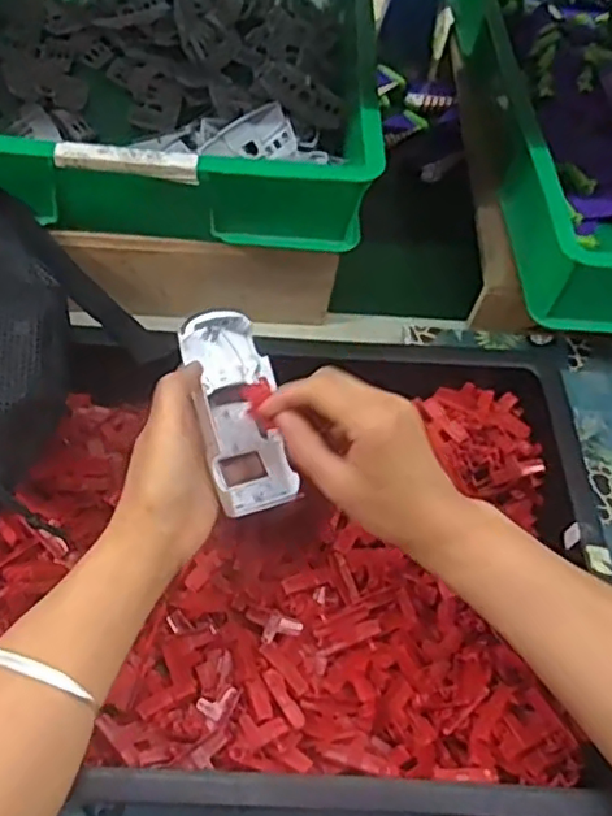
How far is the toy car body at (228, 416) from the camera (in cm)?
47.6
